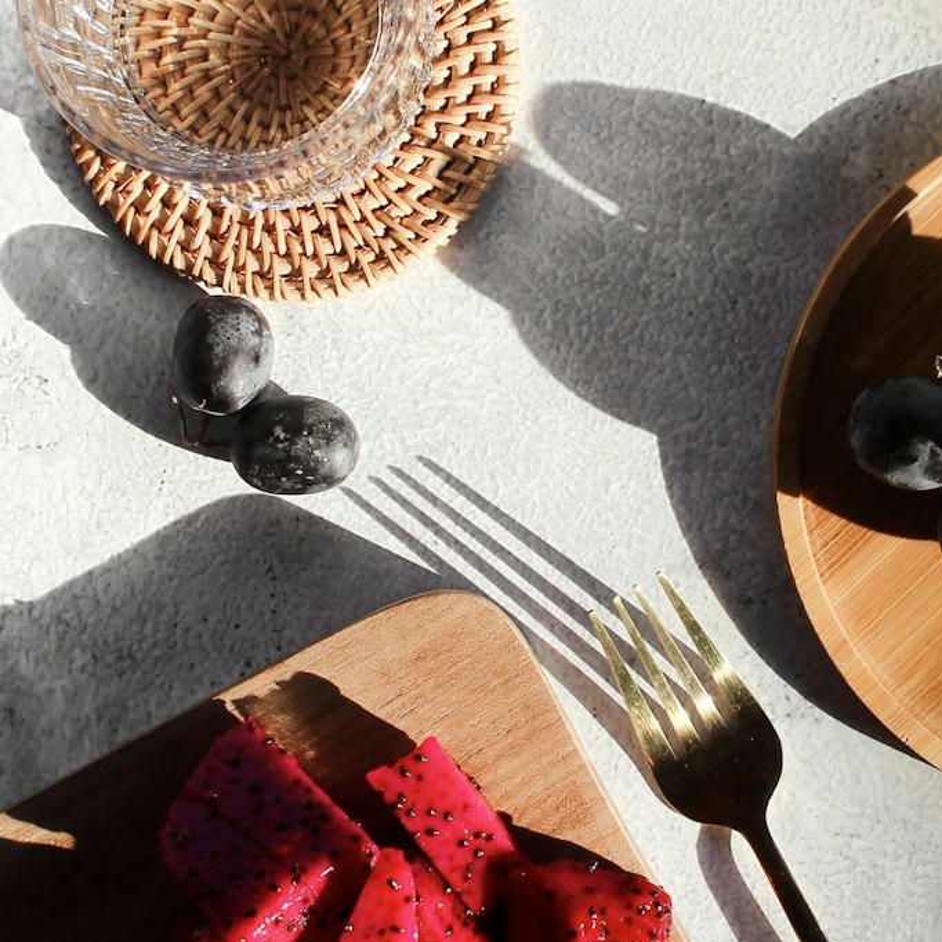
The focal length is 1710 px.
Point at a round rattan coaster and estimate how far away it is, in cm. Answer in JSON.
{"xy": [390, 191], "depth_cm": 36.4}
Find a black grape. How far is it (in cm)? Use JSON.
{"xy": [913, 431], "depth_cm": 32.3}
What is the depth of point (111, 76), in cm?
36.2
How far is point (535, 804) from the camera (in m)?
0.359
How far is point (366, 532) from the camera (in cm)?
37.5
